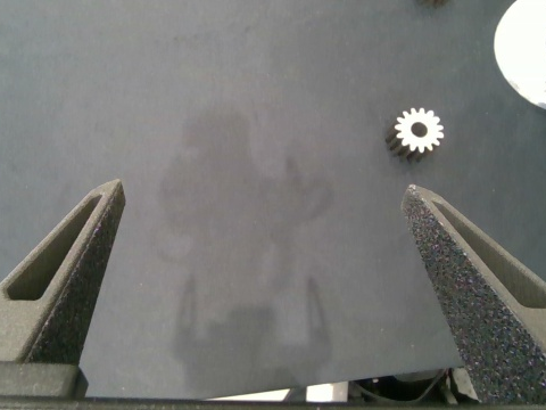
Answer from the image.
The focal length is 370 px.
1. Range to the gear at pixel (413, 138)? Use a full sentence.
The gear at pixel (413, 138) is at a depth of 32.4 cm.
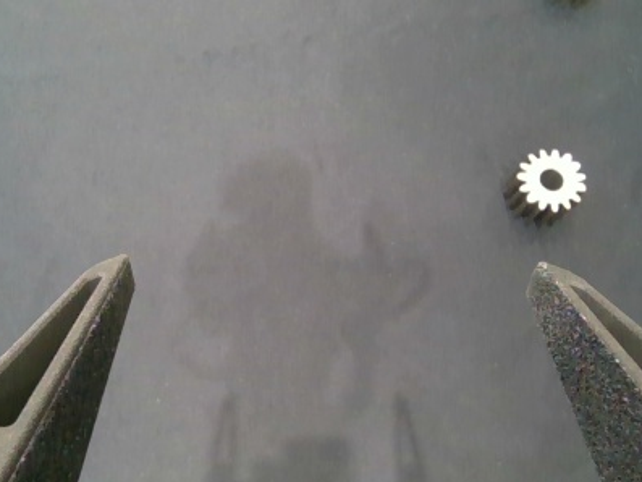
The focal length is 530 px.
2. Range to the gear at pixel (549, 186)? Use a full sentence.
The gear at pixel (549, 186) is at a depth of 33.3 cm.
